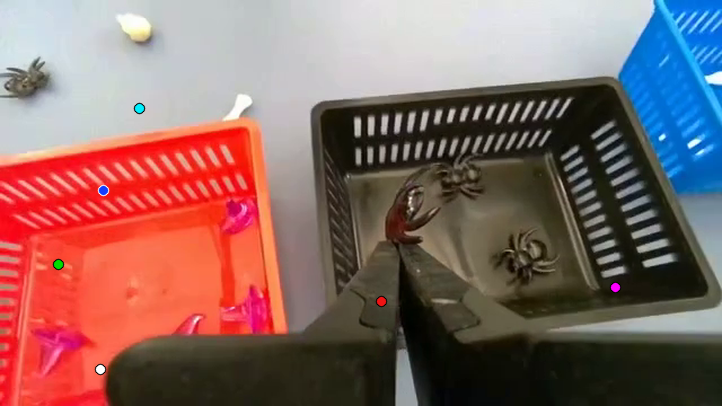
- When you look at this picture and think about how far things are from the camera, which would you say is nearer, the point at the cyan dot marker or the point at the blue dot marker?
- The point at the blue dot marker
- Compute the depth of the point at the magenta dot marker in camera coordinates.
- 18.2 cm
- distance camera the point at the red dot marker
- 6.9 cm
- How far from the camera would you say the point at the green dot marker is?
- 19.5 cm
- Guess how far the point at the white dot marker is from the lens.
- 17.7 cm
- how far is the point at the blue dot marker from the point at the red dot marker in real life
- 17.5 cm
